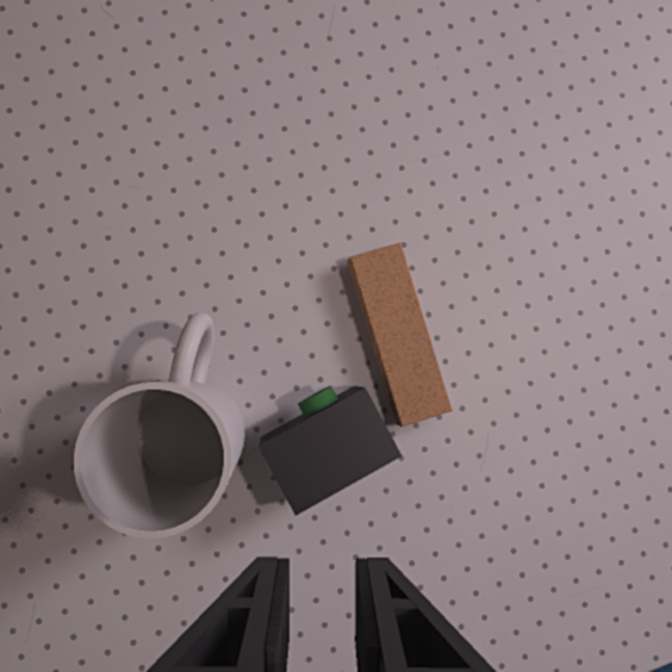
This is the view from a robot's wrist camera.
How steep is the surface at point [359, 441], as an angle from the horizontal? Around 0°
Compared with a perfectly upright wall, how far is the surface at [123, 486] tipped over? Around 0°
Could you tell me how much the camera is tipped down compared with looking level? Around 84°
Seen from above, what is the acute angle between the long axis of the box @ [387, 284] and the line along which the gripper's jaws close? Around 73°
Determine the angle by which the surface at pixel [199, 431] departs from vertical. Around 90°
